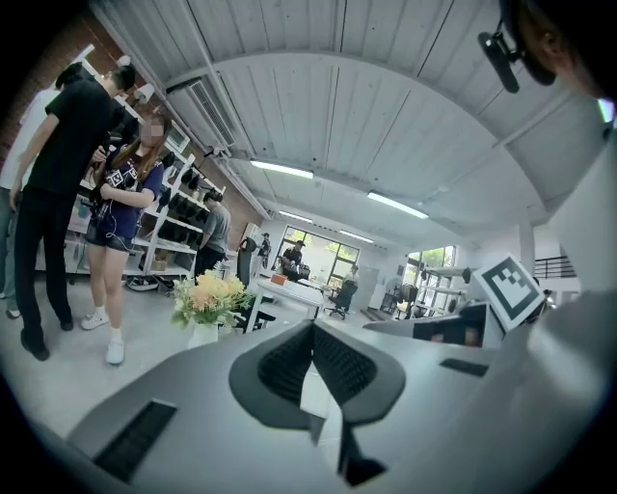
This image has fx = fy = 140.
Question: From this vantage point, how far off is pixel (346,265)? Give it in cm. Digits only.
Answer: 493

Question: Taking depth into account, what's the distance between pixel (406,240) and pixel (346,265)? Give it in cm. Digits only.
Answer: 214

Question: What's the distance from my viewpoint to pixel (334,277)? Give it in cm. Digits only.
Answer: 492

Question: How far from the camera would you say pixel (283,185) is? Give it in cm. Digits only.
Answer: 369

